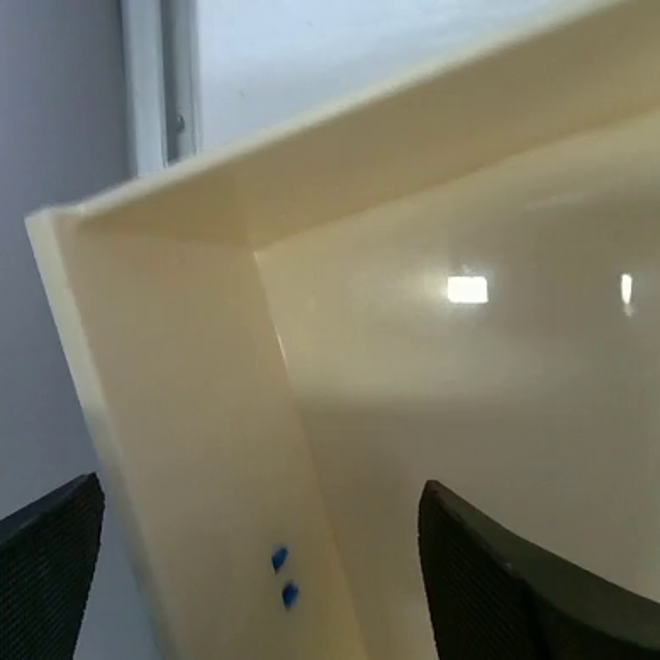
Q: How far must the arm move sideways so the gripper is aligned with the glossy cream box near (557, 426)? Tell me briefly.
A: 67 mm to the right, roughly.
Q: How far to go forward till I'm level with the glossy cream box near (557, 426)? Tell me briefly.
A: Around 10 mm forward.
